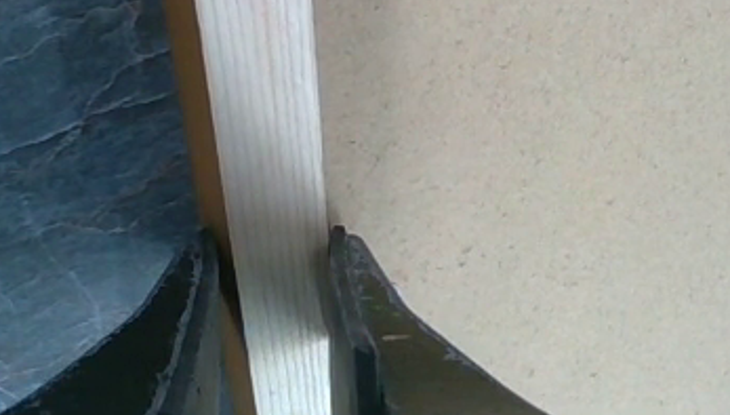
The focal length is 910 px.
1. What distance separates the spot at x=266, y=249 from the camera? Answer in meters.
I'd say 0.142 m.
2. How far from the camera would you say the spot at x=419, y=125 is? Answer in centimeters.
Somewhere near 15.1 cm.
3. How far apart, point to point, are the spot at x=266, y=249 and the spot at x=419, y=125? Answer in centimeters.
Estimated: 3.3 cm.
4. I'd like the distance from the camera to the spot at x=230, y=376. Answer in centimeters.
Roughly 8.9 cm.
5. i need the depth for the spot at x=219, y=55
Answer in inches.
The depth is 4.8 in.
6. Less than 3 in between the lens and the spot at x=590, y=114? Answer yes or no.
no
